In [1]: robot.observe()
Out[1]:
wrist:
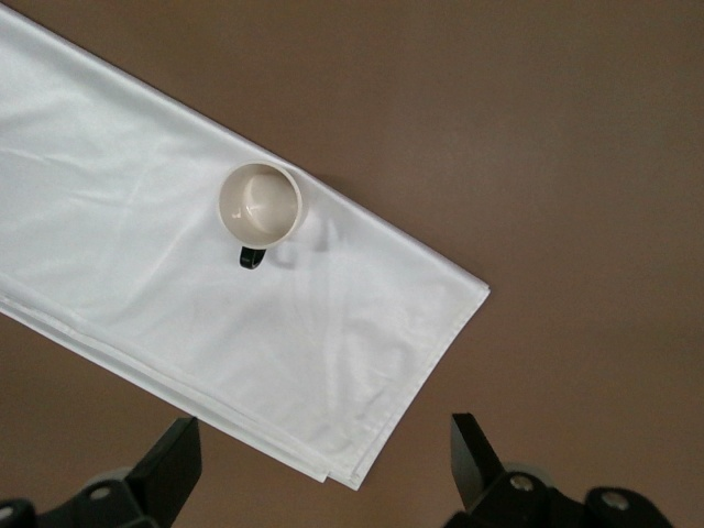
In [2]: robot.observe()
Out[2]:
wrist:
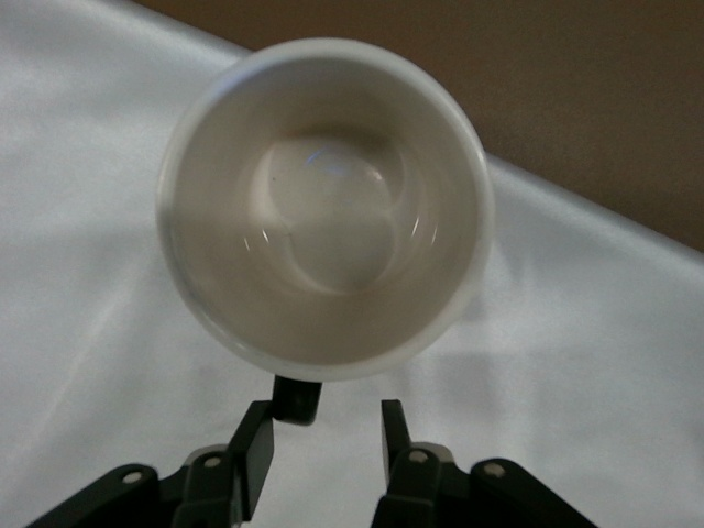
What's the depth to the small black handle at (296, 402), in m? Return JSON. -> {"estimate_m": 0.153}
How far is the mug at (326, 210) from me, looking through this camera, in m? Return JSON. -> {"estimate_m": 0.199}
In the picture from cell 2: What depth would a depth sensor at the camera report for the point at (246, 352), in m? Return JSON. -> {"estimate_m": 0.128}
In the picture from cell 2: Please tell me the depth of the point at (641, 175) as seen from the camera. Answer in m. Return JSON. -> {"estimate_m": 0.201}
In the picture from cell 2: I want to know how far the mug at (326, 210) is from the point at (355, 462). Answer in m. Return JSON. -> {"estimate_m": 0.129}
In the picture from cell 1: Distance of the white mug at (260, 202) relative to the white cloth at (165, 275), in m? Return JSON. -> {"estimate_m": 0.159}
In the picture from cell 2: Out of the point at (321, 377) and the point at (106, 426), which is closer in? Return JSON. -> {"estimate": "point at (321, 377)"}
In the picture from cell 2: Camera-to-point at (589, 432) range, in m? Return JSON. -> {"estimate_m": 0.215}
